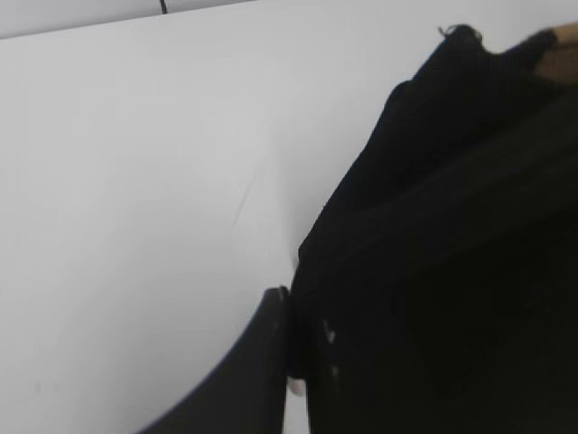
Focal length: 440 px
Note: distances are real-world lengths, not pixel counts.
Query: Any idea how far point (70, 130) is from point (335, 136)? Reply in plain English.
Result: Roughly 18.0 centimetres in a straight line.
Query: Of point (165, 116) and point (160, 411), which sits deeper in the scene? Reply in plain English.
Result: My answer is point (165, 116).
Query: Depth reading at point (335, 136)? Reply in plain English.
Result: It's 31.8 centimetres away.
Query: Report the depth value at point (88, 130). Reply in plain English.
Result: Around 29.7 centimetres.
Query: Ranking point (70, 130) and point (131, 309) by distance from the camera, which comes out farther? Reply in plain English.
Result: The farther one is point (70, 130).
